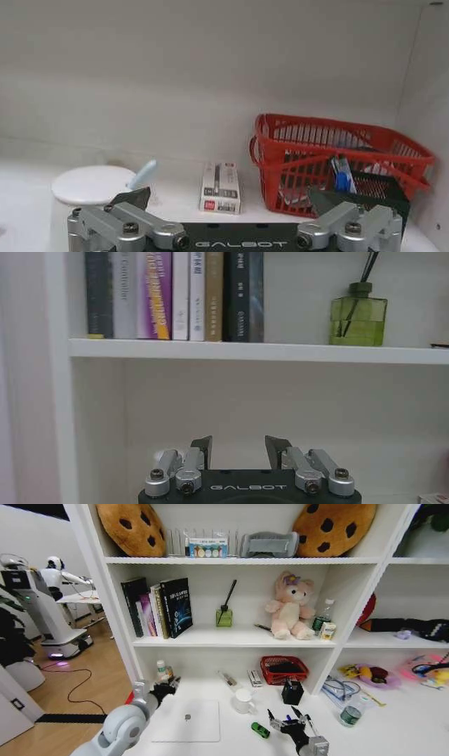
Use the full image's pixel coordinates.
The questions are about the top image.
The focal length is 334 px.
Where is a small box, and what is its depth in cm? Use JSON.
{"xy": [220, 187], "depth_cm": 50.4}
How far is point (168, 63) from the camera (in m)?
0.611
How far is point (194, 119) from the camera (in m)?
0.632
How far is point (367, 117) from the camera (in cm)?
60.1
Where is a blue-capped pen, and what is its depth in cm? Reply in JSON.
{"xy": [339, 174], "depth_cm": 32.4}
